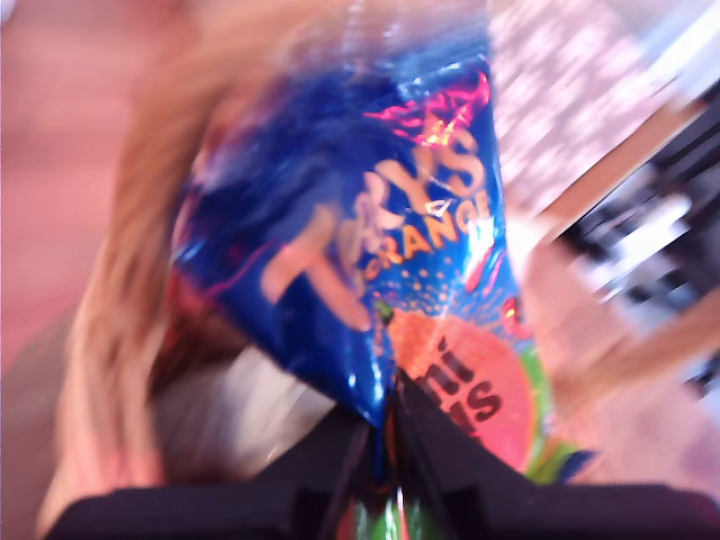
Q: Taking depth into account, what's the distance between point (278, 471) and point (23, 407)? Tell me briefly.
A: Just about 163 mm.
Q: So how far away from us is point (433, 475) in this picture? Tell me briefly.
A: That's 83 mm.
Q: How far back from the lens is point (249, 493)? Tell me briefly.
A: Looks like 57 mm.
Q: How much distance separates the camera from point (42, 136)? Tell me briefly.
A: 269 mm, roughly.
